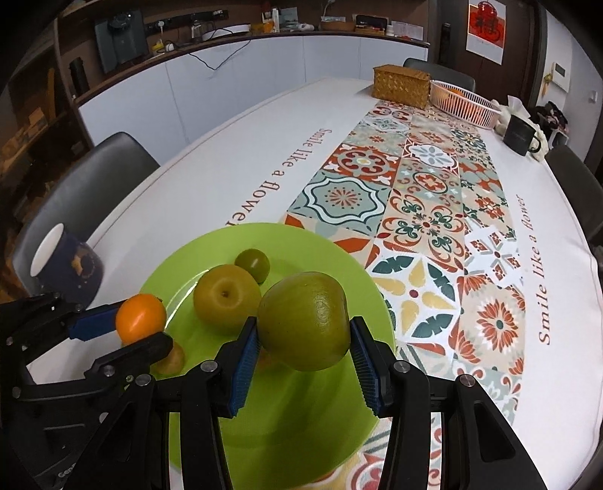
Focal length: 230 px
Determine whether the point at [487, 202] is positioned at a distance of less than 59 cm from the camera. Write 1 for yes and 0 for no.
1

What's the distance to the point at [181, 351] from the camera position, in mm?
148 mm

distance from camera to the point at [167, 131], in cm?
73 cm

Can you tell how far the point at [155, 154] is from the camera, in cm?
73 cm

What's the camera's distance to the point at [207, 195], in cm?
28 cm

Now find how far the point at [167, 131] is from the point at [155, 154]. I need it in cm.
11 cm

